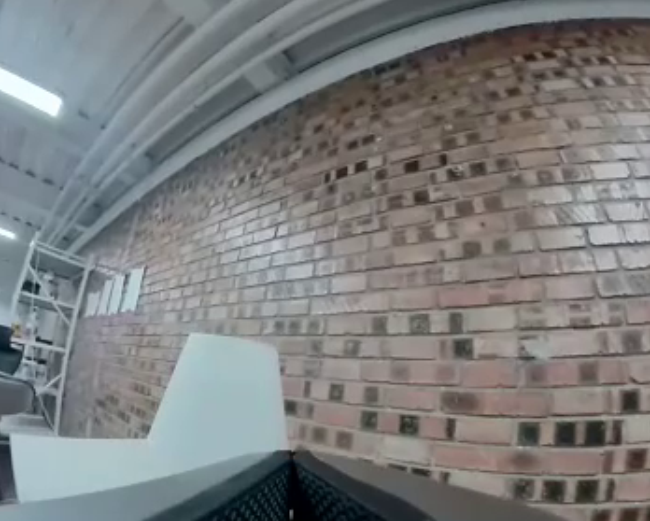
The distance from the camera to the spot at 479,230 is 27 in.
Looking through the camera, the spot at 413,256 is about 29 in away.
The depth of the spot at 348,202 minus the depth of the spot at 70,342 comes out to -39 in.
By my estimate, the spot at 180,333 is 44 in from the camera.
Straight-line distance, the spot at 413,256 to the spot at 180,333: 39 in.
